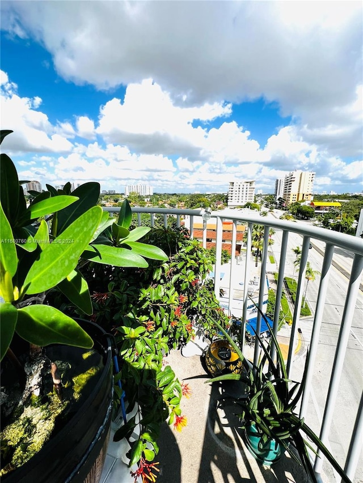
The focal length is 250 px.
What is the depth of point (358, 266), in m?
0.794
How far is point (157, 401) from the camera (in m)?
0.934
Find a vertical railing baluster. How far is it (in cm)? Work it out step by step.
Position in the image: (317, 325)
Edges: (302, 415), (329, 246)
Apparent size = √((329 - 302)² + (415 - 246)²) = 171 px
Real size ≈ 65.4 cm
Depth = focal length · real size / apparent size = 250 · 65.4 / 171 = 95.6 cm
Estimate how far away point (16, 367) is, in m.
0.670
